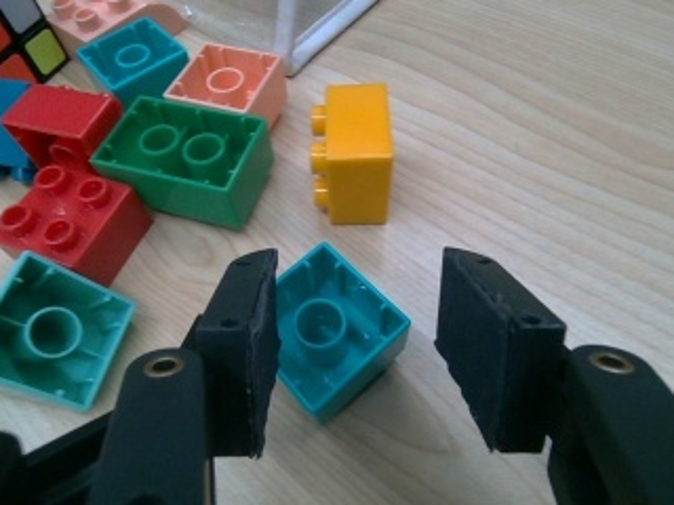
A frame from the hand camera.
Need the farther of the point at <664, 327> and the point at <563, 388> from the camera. The point at <664, 327>
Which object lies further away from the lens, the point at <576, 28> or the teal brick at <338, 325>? The point at <576, 28>
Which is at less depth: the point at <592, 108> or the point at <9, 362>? The point at <9, 362>
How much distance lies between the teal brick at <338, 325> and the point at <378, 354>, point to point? ~1.3 cm
